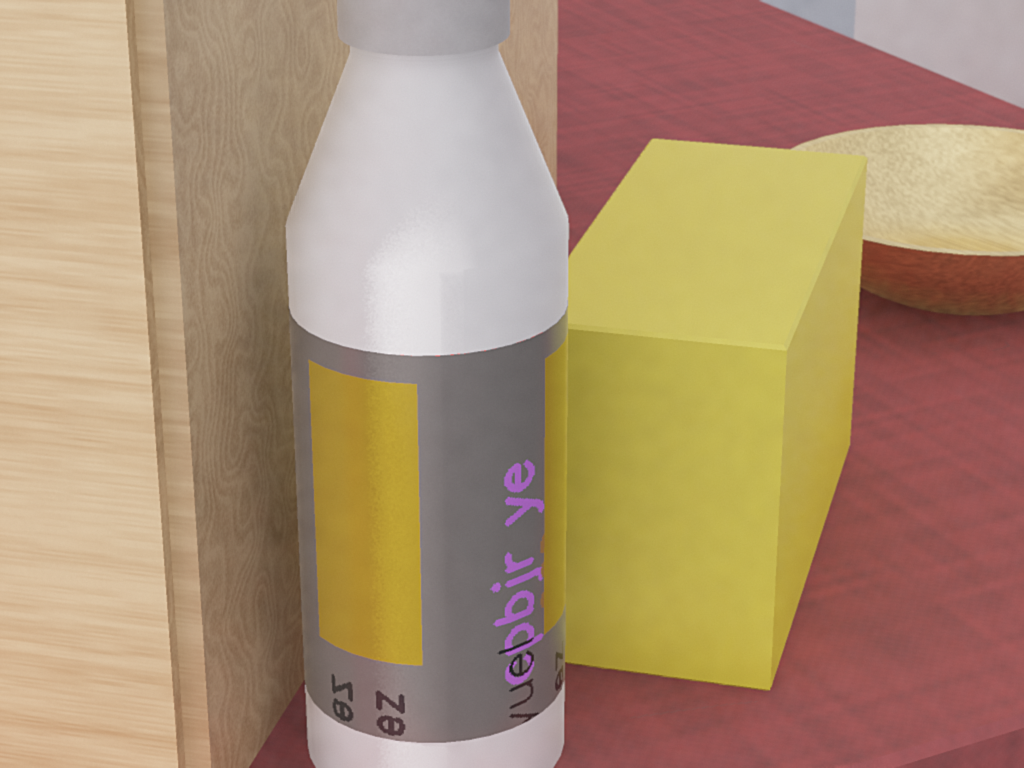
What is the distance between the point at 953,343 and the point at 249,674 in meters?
0.273

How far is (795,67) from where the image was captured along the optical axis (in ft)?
2.966

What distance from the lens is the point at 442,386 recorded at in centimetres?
40.6

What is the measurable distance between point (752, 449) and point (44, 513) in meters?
0.138

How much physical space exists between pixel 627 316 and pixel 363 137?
0.085 m

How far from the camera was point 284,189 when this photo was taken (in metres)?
0.442

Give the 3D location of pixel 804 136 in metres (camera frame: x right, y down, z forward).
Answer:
(0.103, -0.087, 0.823)

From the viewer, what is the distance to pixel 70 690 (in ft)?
1.408

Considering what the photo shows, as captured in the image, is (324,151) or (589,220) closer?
(324,151)

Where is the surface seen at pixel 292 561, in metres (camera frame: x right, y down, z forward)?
(-0.044, 0.036, 0.469)

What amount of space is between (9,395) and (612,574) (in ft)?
0.442

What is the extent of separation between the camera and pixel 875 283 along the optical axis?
656mm

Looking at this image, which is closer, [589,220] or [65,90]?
[65,90]

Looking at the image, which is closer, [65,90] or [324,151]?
[65,90]

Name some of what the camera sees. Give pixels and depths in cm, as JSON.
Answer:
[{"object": "bottle", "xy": [430, 403], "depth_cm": 40.7}]

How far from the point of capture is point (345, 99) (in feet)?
1.323

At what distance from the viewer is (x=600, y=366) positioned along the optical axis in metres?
0.460

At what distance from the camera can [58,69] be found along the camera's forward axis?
38.0 centimetres
